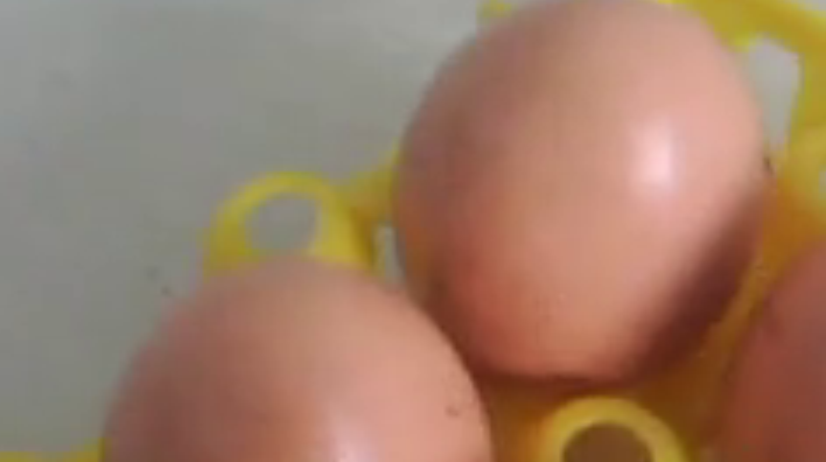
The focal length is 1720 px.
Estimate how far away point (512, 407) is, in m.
0.192
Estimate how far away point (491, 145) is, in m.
0.182
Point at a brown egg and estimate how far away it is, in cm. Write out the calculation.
Position in the image: (582, 155)
Endpoints: (397, 165), (762, 206)
Span in the image = √((762 - 397)² + (206 - 165)²) = 367 px
Physical span ≈ 4.0 cm
Distance = focal length × physical span / span in the image = 1720 × 4.0 / 367 = 18.7 cm
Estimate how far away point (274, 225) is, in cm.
20.7
